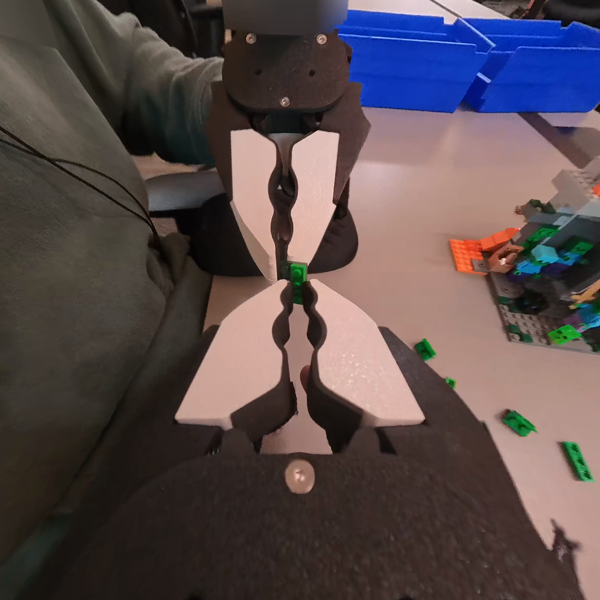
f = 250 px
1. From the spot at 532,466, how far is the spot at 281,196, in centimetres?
31.5 cm
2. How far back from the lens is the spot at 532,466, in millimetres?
180 mm
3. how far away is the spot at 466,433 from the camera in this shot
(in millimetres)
61 mm
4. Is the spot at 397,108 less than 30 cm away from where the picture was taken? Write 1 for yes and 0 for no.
0
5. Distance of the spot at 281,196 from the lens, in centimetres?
27.9 cm
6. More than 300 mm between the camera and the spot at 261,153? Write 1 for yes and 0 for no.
0
